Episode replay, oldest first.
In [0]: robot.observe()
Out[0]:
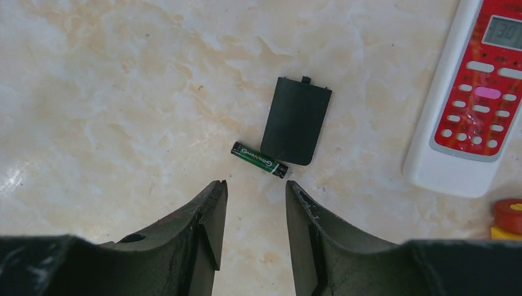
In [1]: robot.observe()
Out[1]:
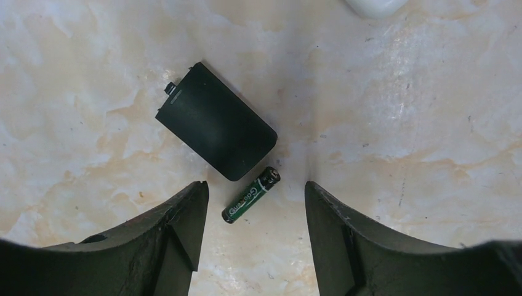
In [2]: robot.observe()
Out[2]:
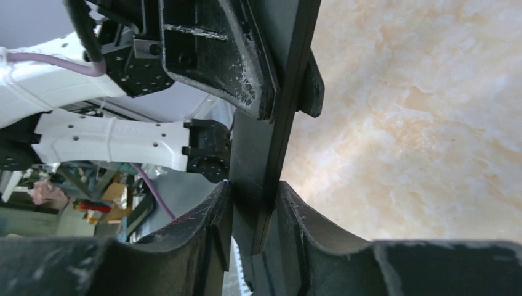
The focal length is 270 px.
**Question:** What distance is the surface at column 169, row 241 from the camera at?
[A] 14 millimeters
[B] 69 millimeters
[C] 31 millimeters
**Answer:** [B]

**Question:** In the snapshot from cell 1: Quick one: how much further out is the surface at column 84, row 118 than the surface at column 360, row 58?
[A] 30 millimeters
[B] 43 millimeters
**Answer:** [A]

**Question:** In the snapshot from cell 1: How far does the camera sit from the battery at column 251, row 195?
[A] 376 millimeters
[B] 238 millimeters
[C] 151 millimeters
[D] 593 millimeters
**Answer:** [C]

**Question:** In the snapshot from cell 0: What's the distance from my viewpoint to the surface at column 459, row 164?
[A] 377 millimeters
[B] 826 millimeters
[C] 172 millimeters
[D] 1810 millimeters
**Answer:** [C]

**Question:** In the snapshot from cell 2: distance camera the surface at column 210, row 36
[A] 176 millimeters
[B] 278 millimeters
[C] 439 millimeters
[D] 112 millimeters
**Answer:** [D]

